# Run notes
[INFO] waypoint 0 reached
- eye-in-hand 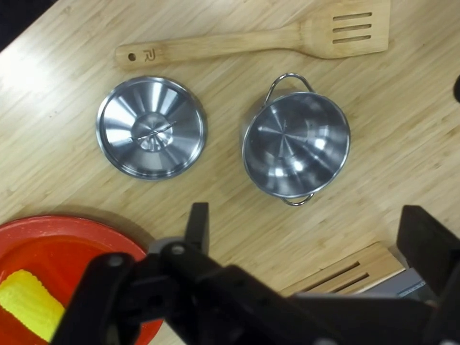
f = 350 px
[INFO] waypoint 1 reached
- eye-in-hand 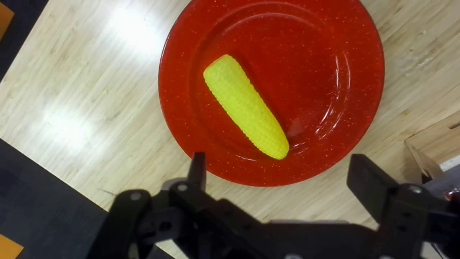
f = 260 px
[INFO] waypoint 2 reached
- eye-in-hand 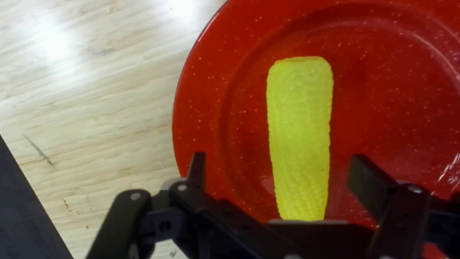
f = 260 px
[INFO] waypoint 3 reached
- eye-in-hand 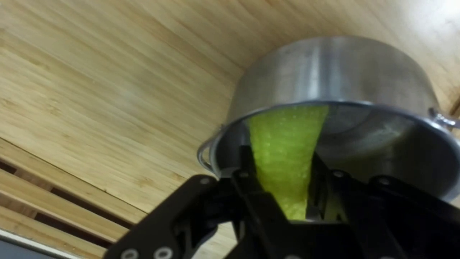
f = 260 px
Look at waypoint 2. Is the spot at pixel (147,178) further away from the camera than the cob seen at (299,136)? yep
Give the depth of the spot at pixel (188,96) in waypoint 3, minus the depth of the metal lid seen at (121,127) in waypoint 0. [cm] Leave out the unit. -20.5
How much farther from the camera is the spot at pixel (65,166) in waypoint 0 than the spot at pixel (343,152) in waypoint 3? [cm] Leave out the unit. 22.0
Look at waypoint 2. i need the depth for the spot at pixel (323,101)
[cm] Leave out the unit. 16.2
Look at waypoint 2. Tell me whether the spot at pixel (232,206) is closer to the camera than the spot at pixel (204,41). yep
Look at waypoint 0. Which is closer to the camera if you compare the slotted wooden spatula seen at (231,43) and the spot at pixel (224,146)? slotted wooden spatula seen at (231,43)
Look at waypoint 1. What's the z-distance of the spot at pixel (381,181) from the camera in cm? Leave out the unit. 12.8
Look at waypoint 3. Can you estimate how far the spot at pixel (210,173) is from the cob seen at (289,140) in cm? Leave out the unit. 11.7
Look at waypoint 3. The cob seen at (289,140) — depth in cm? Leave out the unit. 13.7
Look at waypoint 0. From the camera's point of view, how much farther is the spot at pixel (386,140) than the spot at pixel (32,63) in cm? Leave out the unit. 9.3
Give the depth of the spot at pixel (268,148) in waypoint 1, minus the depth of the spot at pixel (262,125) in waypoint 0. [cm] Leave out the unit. -6.1
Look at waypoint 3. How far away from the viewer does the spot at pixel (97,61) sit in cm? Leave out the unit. 16.8
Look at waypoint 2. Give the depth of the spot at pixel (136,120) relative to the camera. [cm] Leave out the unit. 23.2
